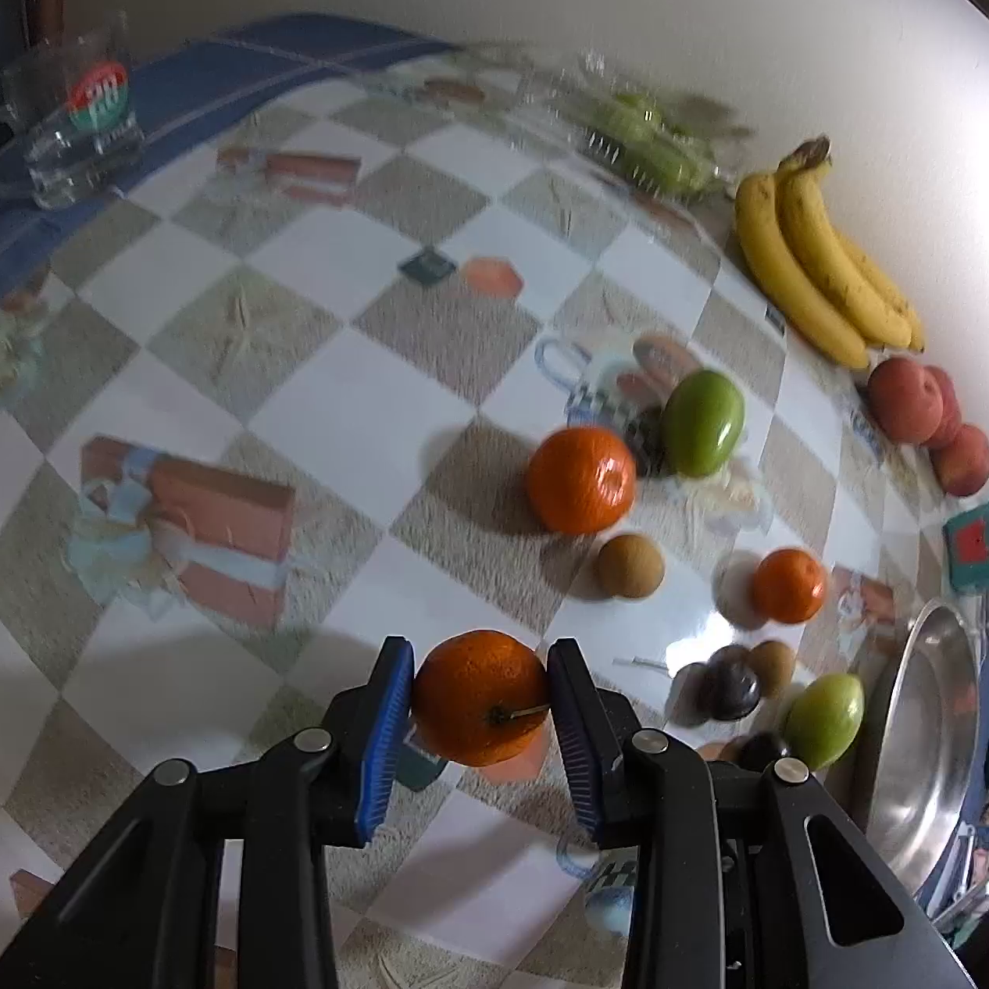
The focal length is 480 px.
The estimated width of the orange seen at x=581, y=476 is 0.039 m.
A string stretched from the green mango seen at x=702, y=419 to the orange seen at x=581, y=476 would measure 0.072 m.
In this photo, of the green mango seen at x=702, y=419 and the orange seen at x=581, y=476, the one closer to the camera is the orange.
